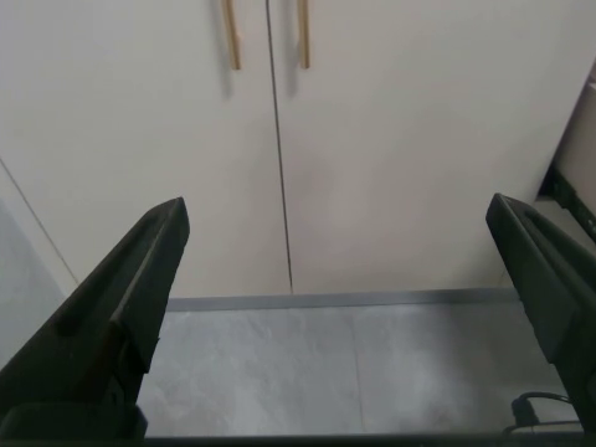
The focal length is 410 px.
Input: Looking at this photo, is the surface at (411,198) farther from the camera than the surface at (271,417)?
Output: no
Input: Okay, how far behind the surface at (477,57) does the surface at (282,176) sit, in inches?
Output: The surface at (282,176) is more remote from the camera than the surface at (477,57) by 4.9 in.
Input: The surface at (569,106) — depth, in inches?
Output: From the lens, the surface at (569,106) is about 21.2 in away.
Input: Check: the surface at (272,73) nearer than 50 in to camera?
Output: yes
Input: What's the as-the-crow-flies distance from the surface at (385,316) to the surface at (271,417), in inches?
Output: The actual distance between the surface at (385,316) and the surface at (271,417) is close to 12.9 in.
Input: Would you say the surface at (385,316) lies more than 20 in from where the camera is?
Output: yes
